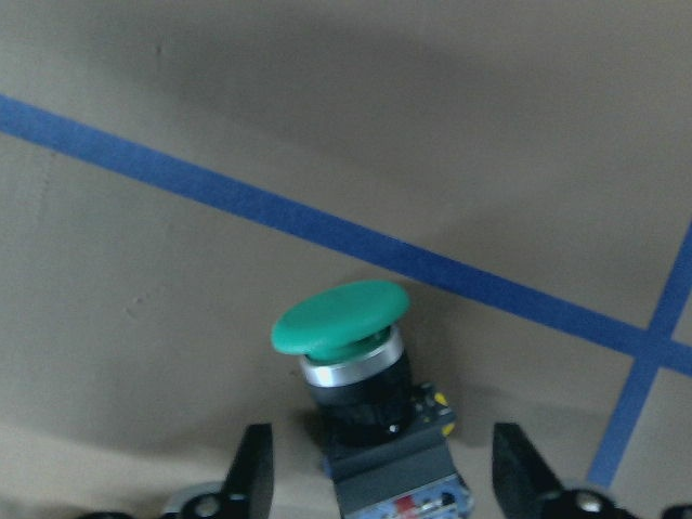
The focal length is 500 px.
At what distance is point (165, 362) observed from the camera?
0.504 ft

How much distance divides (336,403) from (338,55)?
0.330ft

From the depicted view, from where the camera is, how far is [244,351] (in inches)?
6.14

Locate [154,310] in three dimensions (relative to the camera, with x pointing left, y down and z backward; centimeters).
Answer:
(5.8, 1.5, -15.2)

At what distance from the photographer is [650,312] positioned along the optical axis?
6.66 inches

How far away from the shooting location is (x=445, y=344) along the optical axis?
163 millimetres

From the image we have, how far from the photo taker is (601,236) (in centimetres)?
16.4

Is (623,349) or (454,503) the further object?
(623,349)

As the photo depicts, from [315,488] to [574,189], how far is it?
0.129 meters

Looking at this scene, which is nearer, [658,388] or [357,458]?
[357,458]

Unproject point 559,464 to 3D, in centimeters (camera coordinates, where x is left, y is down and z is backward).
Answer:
(-7.3, 7.1, -17.2)

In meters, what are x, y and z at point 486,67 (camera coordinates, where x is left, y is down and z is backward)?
(-0.043, -0.059, -0.154)

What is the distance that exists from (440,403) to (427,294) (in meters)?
0.034

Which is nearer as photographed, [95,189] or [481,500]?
[95,189]

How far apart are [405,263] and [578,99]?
0.250ft

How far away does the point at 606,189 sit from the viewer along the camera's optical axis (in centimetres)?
16.3

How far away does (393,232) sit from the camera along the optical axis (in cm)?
15.7

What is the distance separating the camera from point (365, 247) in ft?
0.512

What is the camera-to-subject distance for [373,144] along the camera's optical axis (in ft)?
0.502

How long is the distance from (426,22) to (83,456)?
0.169m

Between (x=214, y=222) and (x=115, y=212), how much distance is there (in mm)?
29
